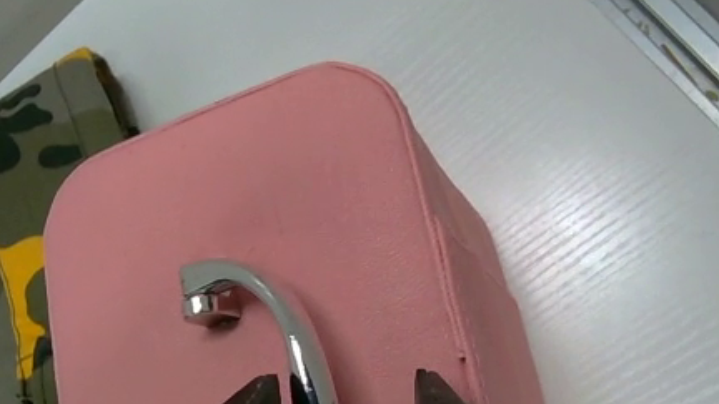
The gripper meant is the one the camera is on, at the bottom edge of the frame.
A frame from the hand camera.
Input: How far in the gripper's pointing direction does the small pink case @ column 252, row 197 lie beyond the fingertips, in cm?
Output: 5.7 cm
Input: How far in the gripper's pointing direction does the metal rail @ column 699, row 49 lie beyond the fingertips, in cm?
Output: 18.5 cm
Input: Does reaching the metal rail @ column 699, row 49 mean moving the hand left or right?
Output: right
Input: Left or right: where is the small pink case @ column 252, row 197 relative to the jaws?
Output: left
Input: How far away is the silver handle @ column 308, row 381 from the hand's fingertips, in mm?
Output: 9 mm
